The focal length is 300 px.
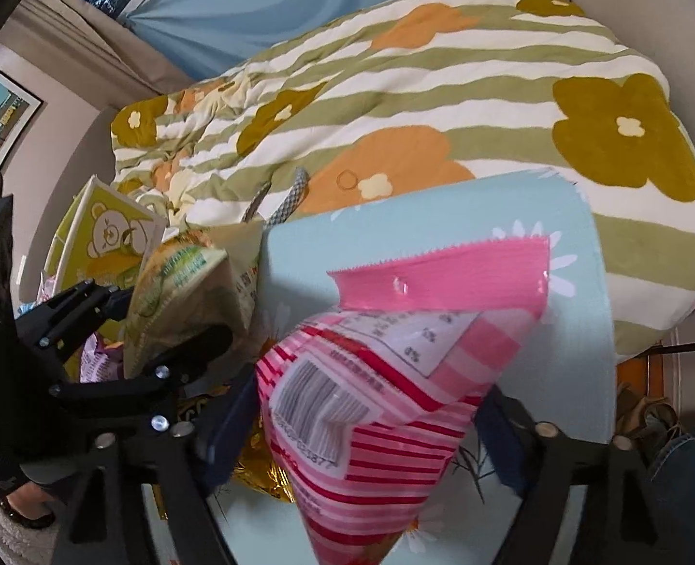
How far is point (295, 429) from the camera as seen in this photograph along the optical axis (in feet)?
0.237

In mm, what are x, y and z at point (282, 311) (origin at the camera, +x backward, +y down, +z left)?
(-177, 18, 39)

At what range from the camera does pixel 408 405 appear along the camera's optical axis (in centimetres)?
6.7

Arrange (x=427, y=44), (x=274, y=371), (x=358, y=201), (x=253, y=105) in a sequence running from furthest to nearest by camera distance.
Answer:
(x=253, y=105) → (x=427, y=44) → (x=358, y=201) → (x=274, y=371)

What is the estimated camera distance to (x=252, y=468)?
12.8 centimetres

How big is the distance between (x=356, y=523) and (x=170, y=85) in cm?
157.8

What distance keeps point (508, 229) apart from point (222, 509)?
0.836ft

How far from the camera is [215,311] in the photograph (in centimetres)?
14.4

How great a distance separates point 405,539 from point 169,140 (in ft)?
3.736

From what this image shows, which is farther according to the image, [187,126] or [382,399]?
[187,126]

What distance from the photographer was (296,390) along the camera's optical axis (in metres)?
0.075

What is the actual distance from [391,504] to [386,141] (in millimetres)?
437

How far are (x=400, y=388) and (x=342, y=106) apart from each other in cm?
52.4

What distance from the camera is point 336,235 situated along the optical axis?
0.571 feet

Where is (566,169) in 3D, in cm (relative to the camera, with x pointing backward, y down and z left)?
(-26.9, -14.0, -26.3)

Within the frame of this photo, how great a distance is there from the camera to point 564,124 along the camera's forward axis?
0.278 metres

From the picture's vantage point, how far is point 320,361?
2.95 inches

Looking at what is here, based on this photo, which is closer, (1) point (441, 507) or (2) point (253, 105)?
(1) point (441, 507)

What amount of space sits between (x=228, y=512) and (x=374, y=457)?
169 mm

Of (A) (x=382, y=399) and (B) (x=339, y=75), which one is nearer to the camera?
(A) (x=382, y=399)

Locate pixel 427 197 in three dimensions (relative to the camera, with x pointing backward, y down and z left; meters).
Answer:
(-0.153, -0.046, -0.043)

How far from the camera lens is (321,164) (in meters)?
0.448

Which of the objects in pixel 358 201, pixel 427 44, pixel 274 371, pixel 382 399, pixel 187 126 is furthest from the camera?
pixel 187 126
